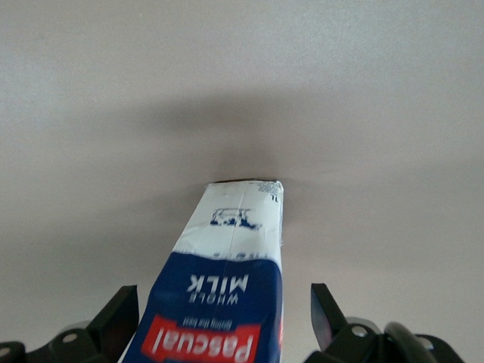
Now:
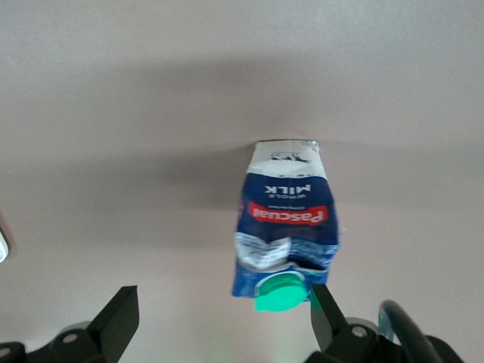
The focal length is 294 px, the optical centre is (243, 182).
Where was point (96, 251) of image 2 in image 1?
[34, 327]
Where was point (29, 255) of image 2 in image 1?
out of view
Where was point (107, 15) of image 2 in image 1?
[10, 49]
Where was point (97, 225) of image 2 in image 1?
[33, 296]
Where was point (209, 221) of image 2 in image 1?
hidden
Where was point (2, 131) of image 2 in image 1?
out of view
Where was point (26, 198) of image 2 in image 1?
out of view
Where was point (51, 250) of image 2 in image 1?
out of view
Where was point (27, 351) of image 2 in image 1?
on the gripper
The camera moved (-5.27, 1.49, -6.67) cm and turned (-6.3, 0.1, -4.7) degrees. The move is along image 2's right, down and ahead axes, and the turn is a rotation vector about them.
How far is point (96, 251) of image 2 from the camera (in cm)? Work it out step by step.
Same point in image 1: (34, 327)
Lens distortion: small
With the camera's turn undone = (34, 327) rotated by (6.3, -0.1, 4.7) degrees = (33, 272)
Disparity in x = 33 - 96 = -63 px
Pixels from centre = 33 - 243 = -210 px
Depth = (focal length × move right - pixels from centre × move ahead) / disparity = (294 × (-5.27) - (-210) × (-6.67)) / (-63) = (-1549.38 - 1400.7) / (-63) = -2950.08 / (-63) = 46.8 cm
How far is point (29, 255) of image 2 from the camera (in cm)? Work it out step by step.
Same point in image 1: out of view, so can't triangulate
Depth by eye ≈ 48.7 cm
